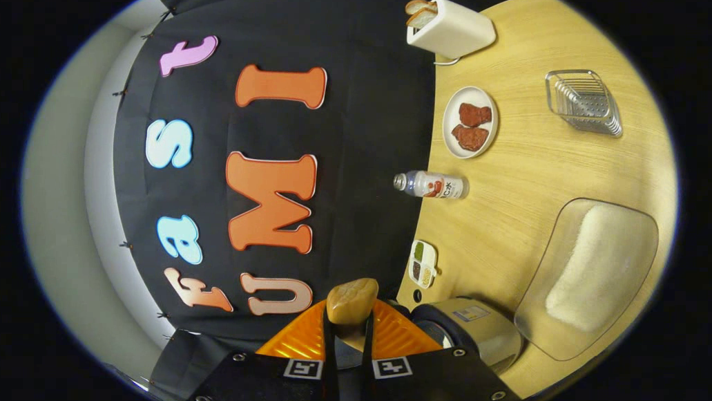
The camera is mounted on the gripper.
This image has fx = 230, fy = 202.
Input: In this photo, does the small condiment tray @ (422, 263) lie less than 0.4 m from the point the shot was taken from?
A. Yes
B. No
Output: B. No
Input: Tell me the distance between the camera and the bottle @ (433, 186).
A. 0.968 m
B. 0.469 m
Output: B. 0.469 m
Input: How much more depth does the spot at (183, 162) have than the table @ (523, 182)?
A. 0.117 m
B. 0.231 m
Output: B. 0.231 m
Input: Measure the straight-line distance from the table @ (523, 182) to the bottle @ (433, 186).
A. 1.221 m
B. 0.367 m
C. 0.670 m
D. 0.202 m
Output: D. 0.202 m
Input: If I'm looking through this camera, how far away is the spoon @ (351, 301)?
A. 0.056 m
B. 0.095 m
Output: B. 0.095 m
